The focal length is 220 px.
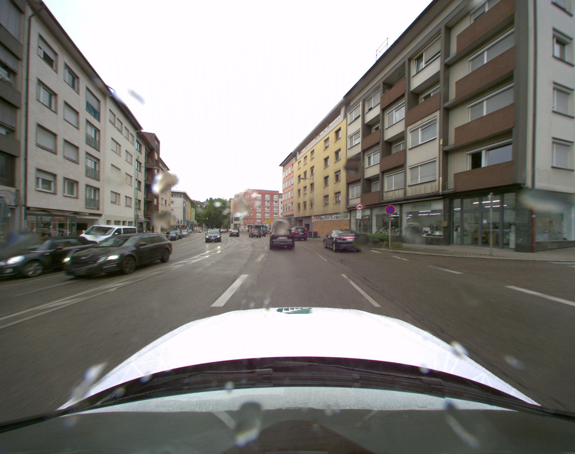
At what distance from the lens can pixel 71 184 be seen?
18.3m

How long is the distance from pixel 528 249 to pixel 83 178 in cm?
3198

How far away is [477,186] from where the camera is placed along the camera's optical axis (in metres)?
12.5

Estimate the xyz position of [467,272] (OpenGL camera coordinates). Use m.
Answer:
(5.55, -1.46, -6.79)

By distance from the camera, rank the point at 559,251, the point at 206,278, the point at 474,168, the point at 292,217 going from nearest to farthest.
1. the point at 206,278
2. the point at 559,251
3. the point at 474,168
4. the point at 292,217

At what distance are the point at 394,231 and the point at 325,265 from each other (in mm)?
13754

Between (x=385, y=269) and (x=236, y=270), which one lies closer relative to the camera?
(x=385, y=269)

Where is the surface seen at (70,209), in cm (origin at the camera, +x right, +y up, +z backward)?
(-1783, 129, -1736)

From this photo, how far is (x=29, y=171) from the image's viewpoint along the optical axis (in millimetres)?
13405

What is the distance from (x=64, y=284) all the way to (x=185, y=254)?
284 inches

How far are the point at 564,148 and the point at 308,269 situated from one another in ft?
54.7

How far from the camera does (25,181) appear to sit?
43.2 ft

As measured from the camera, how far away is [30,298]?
505 centimetres

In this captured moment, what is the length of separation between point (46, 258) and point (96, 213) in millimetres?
16763

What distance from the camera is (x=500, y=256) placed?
9.75m

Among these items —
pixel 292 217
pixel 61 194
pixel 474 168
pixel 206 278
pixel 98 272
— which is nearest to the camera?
pixel 206 278

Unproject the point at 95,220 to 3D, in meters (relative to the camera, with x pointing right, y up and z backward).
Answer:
(-20.10, 0.57, -22.08)

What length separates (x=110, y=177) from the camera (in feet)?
77.9

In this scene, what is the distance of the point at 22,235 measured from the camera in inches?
513

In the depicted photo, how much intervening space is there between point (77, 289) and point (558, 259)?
16729 mm

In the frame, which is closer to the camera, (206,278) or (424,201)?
(206,278)

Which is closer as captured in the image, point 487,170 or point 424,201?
point 487,170

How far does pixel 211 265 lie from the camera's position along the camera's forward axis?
9.14m
